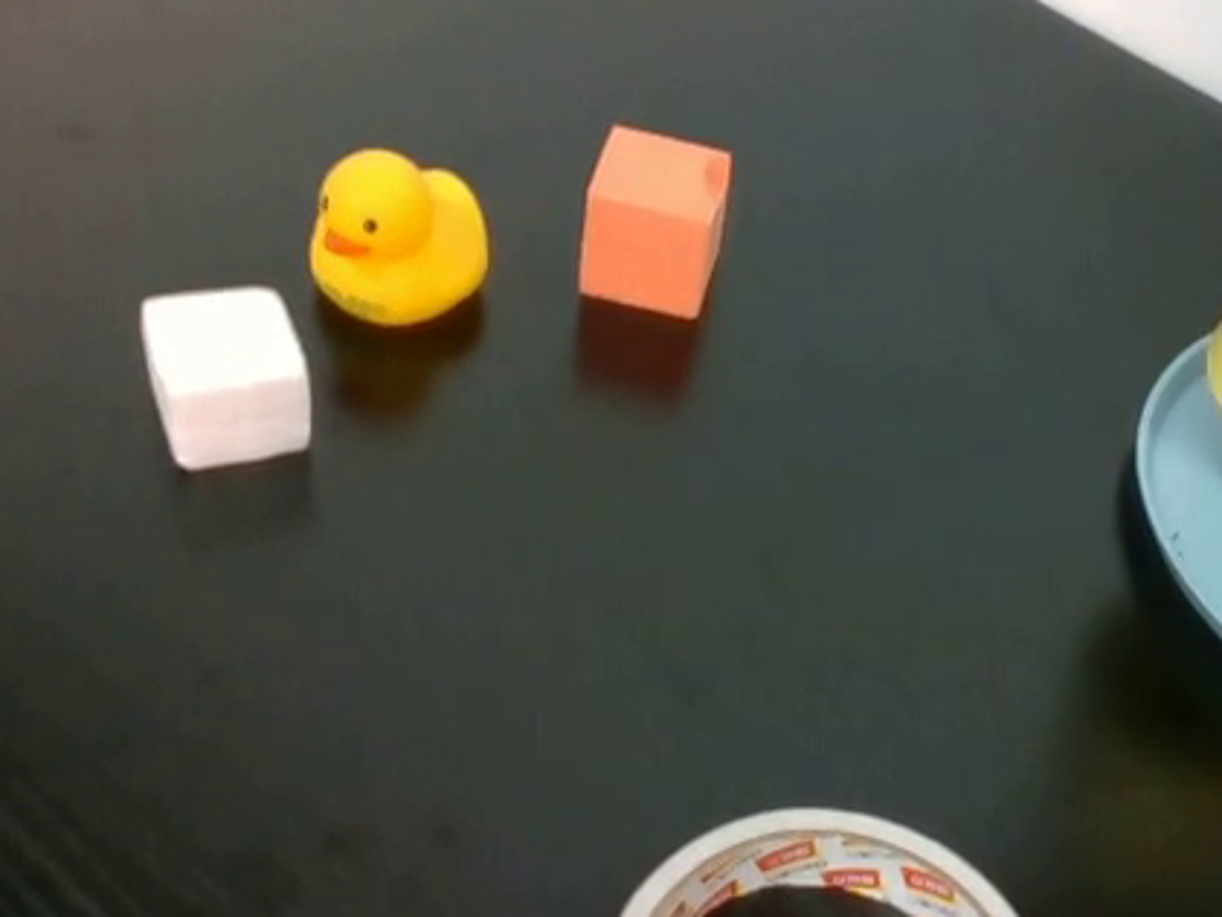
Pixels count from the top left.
Pushed sideways the short way to the frame's border, which border does the white tape roll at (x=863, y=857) hit, left or right?
right
Sweeping the gripper from the image's left edge toward its right edge, which object does it meet first, the white tape roll or the orange cube at (x=657, y=190)?
the orange cube
Would a coin placed midway between the white cube at (x=224, y=358) and the orange cube at (x=657, y=190) be on the right of the orange cube at (x=657, y=190) in the photo?
no
Would tapping the yellow duck from the right move it closer to the middle of the image?
no
